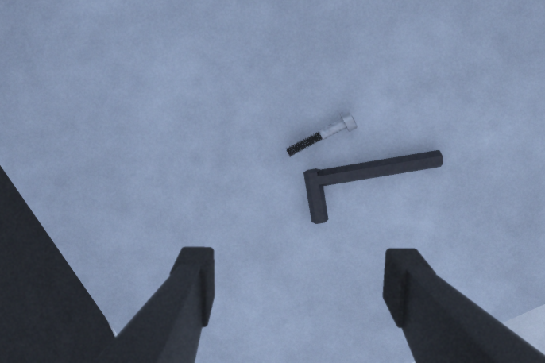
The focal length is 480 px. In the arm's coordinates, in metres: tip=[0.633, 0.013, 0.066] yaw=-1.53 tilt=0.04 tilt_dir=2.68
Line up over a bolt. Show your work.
Bolt: pixel (325, 133)
Going straight down, the gripper lands at: (290, 174)
Gap right in the picture ≈ 0.018 m
Gap up in the picture ≈ 0.025 m
Picture right, in the arm's axes = (cos(yaw), sin(yaw)) = (cos(-1.53), sin(-1.53)) = (0.041, -0.999)
Picture up, in the arm's axes = (-sin(yaw), cos(yaw)) = (0.999, 0.041)
Move = gap right * picture right + gap up * picture up = 0.018 * (0.041, -0.999) + 0.025 * (0.999, 0.041) = (0.026, -0.017) m
New position = tip + move = (0.633, 0.013) + (0.026, -0.017) = (0.659, -0.004) m
Length of the move = sqrt(0.026^2 + (-0.017)^2) = 0.031 m
Already lined up (within 0.02 m)? 0.031 >= 0.02, so no
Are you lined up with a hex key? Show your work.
Hex key: pixel (361, 173)
Going straight down, the gripper lands at: (290, 174)
Gap right in the picture ≈ 0.038 m
Gap up in the picture ≈ 0.003 m
Picture right, in the arm's axes = (cos(yaw), sin(yaw)) = (cos(-1.53), sin(-1.53)) = (0.041, -0.999)
Picture up, in the arm's axes = (-sin(yaw), cos(yaw)) = (0.999, 0.041)
Move = gap right * picture right + gap up * picture up = 0.038 * (0.041, -0.999) + 0.003 * (0.999, 0.041) = (0.005, -0.038) m
New position = tip + move = (0.633, 0.013) + (0.005, -0.038) = (0.638, -0.025) m
Length of the move = sqrt(0.005^2 + (-0.038)^2) = 0.038 m
Lined up (within 0.02 m)? 0.038 >= 0.02, so no
